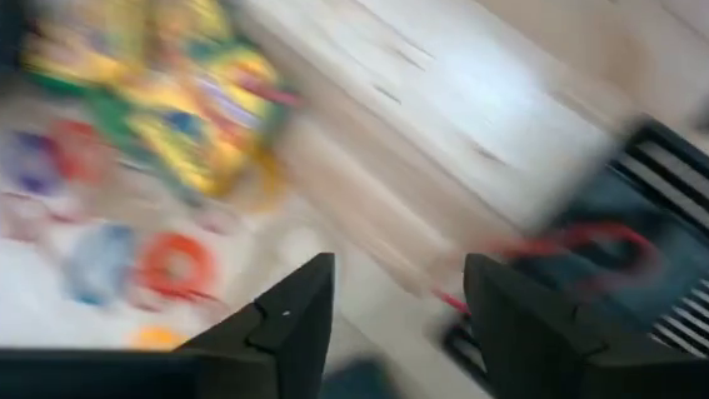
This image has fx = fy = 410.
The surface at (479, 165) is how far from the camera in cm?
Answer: about 26.1cm
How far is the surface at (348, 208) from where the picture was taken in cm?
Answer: about 28.3cm
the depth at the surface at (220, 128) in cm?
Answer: about 27.9cm
